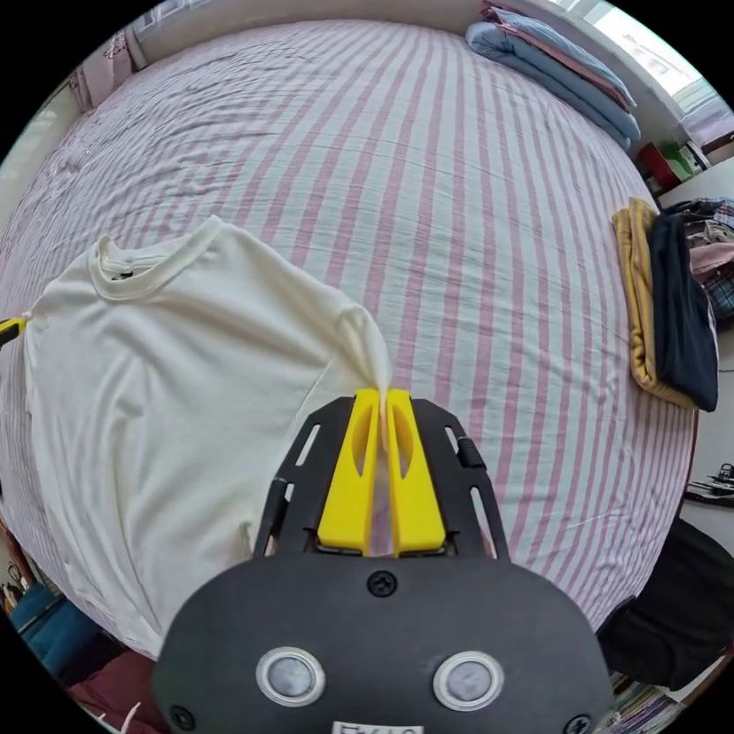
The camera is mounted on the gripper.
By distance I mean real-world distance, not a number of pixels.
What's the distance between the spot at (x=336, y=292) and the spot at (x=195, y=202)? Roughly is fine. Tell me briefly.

About 20 centimetres, straight-line.

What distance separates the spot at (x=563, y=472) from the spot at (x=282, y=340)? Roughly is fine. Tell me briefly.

~29 centimetres

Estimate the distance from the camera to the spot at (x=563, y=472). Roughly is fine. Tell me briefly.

I'd estimate 19 centimetres.

